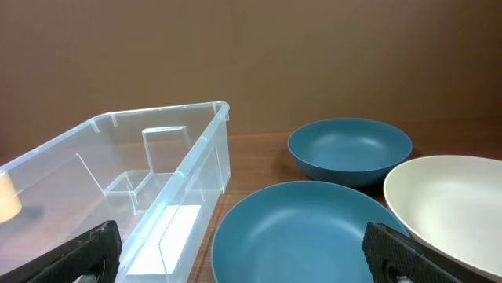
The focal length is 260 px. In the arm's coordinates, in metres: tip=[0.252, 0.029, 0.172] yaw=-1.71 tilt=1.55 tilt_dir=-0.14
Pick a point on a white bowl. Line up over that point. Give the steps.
White bowl: at (441, 188)
Spot straight below the gripper: below the image
Gap right in the image ≈ 0.247 m
Gap up in the image ≈ 0.221 m
Image right, in the arm's axes = (cos(yaw), sin(yaw)) = (cos(-1.71), sin(-1.71)) = (-0.139, -0.990)
Image up, in the arm's axes = (-sin(yaw), cos(yaw)) = (0.990, -0.139)
Move = gap right × image right + gap up × image up = 0.247 × (-0.139, -0.990) + 0.221 × (0.990, -0.139) = (0.184, -0.275) m
New position = tip + move = (0.252, 0.029) + (0.184, -0.275) = (0.436, -0.246) m
Distance to move = √(0.184² + (-0.275)²) = 0.331 m
Lined up before moving (within 0.02 m)? 0.331 ≥ 0.02, so no
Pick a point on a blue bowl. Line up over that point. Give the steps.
Blue bowl: at (347, 149)
Spot straight below the gripper: below the image
Gap right in the image ≈ 0.168 m
Gap up in the image ≈ 0.373 m
Image right, in the arm's axes = (cos(yaw), sin(yaw)) = (cos(-1.71), sin(-1.71)) = (-0.139, -0.990)
Image up, in the arm's axes = (-sin(yaw), cos(yaw)) = (0.990, -0.139)
Move = gap right × image right + gap up × image up = 0.168 × (-0.139, -0.990) + 0.373 × (0.990, -0.139) = (0.346, -0.218) m
New position = tip + move = (0.252, 0.029) + (0.346, -0.218) = (0.598, -0.189) m
Distance to move = √(0.346² + (-0.218)²) = 0.409 m
Lined up before moving (within 0.02 m)? 0.409 ≥ 0.02, so no
